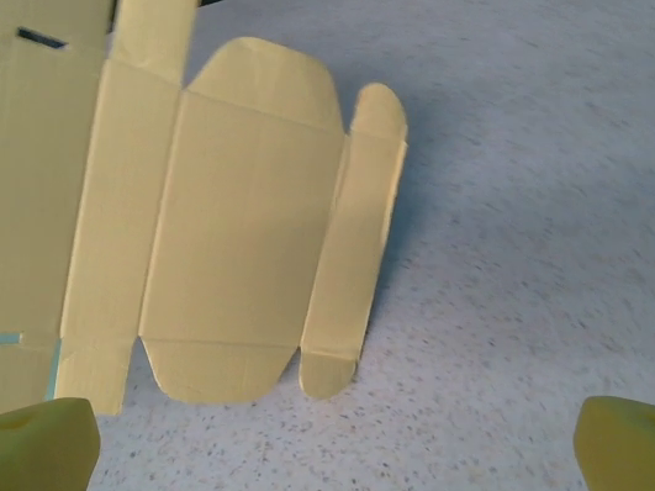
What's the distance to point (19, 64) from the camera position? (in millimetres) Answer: Maybe 196 millimetres.
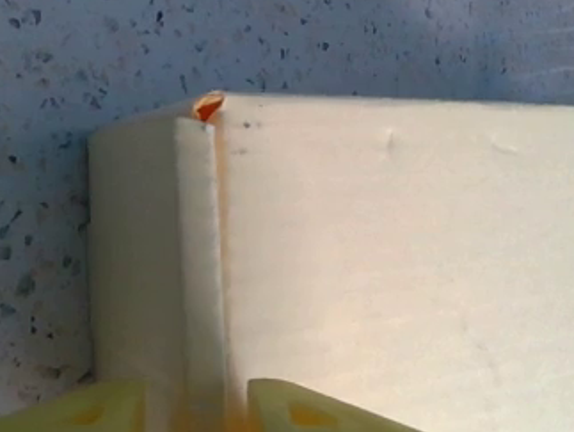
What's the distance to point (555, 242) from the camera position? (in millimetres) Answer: Maybe 138 millimetres.
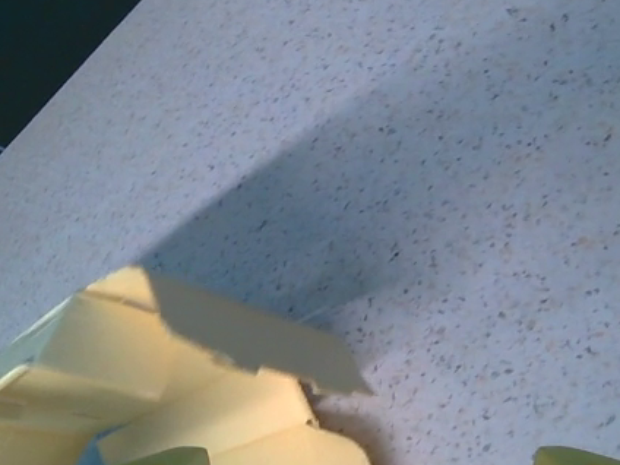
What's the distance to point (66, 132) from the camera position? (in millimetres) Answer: Maybe 578 millimetres.
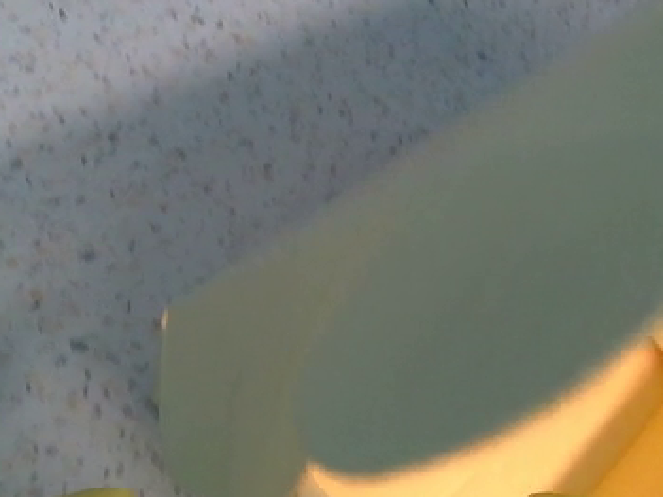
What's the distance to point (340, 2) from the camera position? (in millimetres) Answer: Maybe 281 millimetres.
